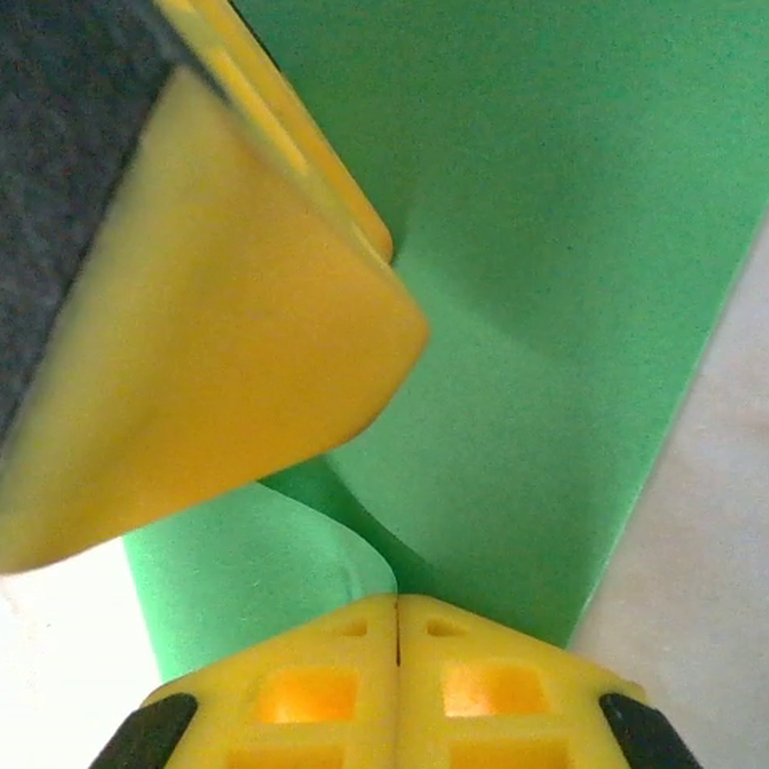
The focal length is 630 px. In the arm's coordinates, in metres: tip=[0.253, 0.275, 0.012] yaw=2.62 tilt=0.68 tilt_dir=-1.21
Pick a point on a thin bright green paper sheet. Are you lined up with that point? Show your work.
Thin bright green paper sheet: pixel (572, 164)
Spot straight below the gripper: (406, 623)
Offset right in the image ≈ 0.025 m
Offset up in the image ≈ 0.064 m
Image right, in the arm's axes = (cos(yaw), sin(yaw)) = (cos(2.62), sin(2.62)) = (-0.867, 0.498)
Image up, in the arm's axes = (-sin(yaw), cos(yaw)) = (-0.498, -0.867)
Move = offset right × image right + offset up × image up = 0.025 × (-0.867, 0.498) + 0.064 × (-0.498, -0.867) = (-0.054, -0.043) m
Target = tip + move = (0.253, 0.275) + (-0.054, -0.043) = (0.199, 0.232) m
Length of the move = √((-0.054)² + (-0.043)²) = 0.069 m
Lined up (within 0.02 m)? 0.069 ≥ 0.02, so no
